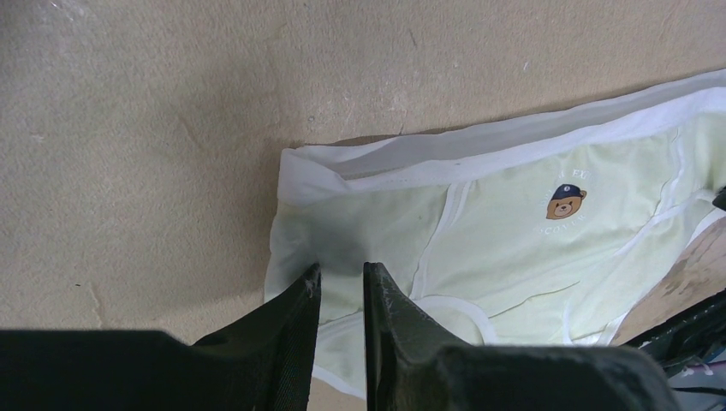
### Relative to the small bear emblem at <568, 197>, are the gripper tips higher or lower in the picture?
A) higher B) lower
B)

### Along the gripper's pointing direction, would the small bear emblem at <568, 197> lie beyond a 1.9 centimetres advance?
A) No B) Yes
B)

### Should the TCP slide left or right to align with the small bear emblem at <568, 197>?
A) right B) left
A)

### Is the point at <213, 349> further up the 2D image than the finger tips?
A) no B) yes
A)

